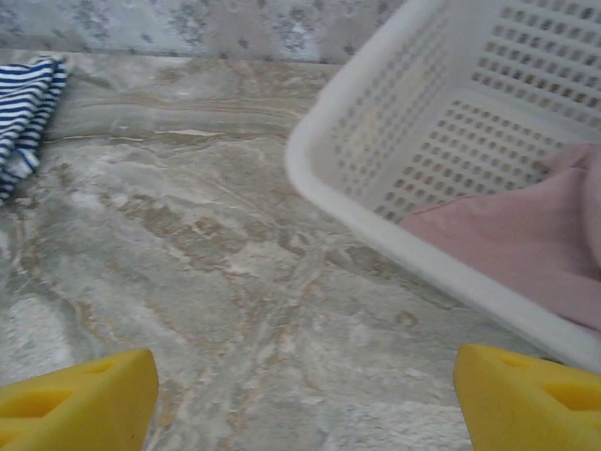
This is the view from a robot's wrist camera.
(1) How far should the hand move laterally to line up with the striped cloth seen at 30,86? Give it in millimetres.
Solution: Left by 269 millimetres.
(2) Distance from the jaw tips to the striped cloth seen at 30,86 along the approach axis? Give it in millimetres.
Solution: 316 millimetres.
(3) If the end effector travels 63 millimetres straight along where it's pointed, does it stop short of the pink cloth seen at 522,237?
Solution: Yes.
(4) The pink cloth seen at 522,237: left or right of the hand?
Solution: Right.
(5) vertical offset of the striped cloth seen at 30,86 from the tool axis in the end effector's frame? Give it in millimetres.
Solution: Up by 43 millimetres.
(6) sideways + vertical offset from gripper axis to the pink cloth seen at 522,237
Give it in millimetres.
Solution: Right by 141 millimetres / down by 34 millimetres.
